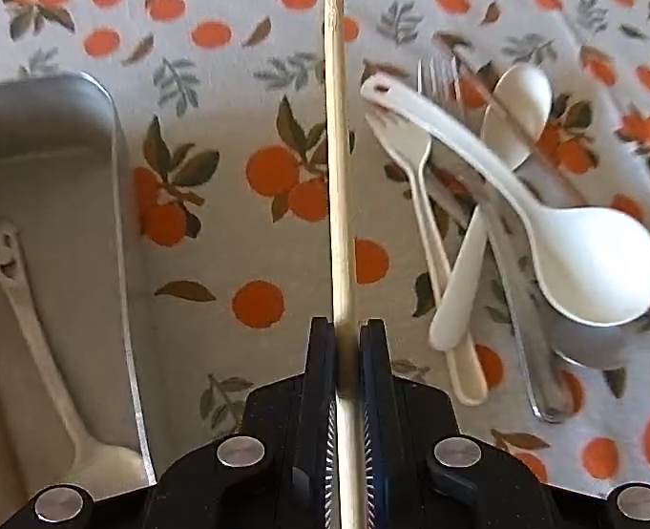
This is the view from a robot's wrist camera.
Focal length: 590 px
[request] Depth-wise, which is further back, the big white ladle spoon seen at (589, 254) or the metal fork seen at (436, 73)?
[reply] The metal fork.
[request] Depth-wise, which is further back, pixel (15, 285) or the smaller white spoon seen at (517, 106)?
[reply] The smaller white spoon seen at (517, 106).
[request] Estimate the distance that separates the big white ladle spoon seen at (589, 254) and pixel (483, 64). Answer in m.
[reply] 0.124 m.
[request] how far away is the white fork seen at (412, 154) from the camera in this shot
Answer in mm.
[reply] 255 mm.
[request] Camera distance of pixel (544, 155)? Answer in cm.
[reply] 28.4 cm.
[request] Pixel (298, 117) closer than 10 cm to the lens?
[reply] Nope.
